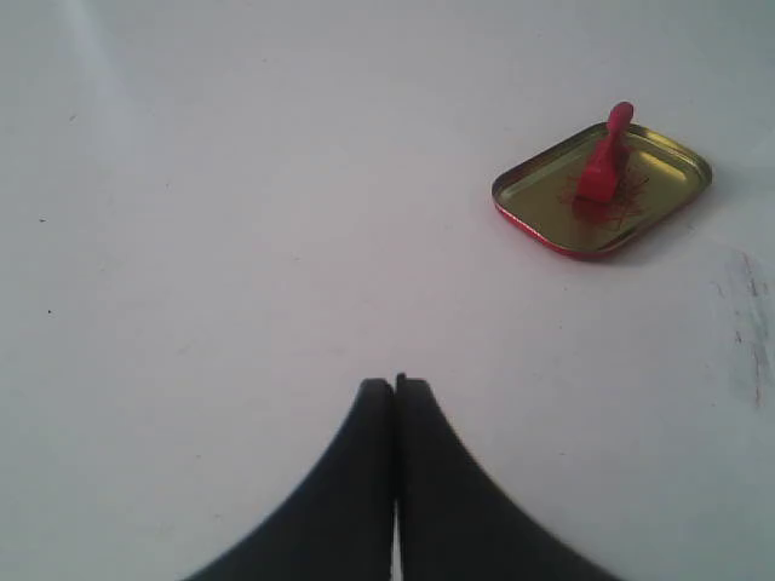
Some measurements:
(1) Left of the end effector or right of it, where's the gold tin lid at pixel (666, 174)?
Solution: Right, no doubt.
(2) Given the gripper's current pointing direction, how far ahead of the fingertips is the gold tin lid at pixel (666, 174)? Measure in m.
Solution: 0.266 m more.
